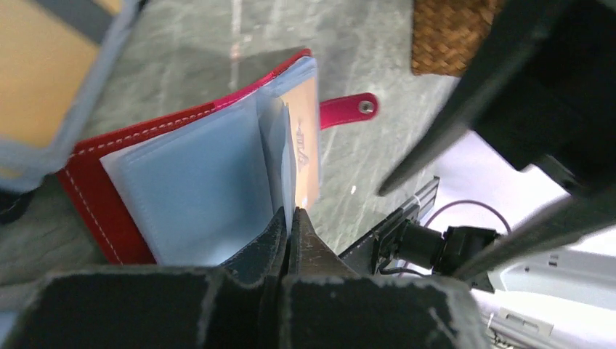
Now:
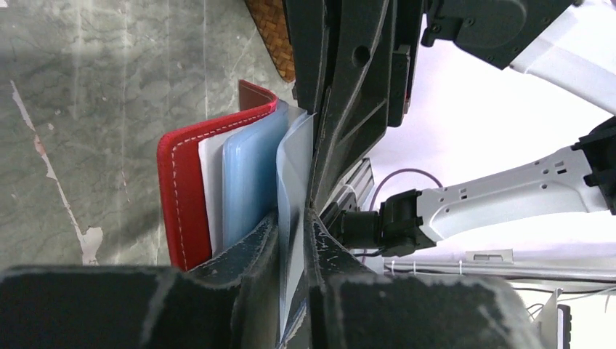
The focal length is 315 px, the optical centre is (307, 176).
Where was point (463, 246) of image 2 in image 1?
[504, 302]
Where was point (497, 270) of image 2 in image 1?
[528, 339]
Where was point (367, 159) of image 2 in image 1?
[437, 178]
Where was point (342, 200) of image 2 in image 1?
[407, 208]
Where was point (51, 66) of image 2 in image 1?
out of view
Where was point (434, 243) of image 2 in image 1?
[493, 290]
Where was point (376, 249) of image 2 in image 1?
[430, 272]
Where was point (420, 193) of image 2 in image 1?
[498, 236]
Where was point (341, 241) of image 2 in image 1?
[395, 248]
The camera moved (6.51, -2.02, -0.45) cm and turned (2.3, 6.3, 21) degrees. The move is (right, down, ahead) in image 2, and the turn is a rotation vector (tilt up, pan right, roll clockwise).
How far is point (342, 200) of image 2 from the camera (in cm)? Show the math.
Match in image 1: (407, 208)
Lens distortion: small
With the camera's turn undone = (407, 208) rotated by (-2.3, -6.3, -21) degrees = (378, 189)
Parallax in x = 378 - 342 = 36 px
Pixels from centre = 378 - 307 = 71 px
Depth = (focal length · move right - pixels from centre · move ahead) / parallax = (315 · 6.51 - 71 · (-0.45)) / 36 = (2050.65 - (-31.95)) / 36 = 2082.6 / 36 = 57.8 cm
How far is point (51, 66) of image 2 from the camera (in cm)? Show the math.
Match in image 1: out of view, so can't triangulate
Estimated depth ≈ 16.7 cm
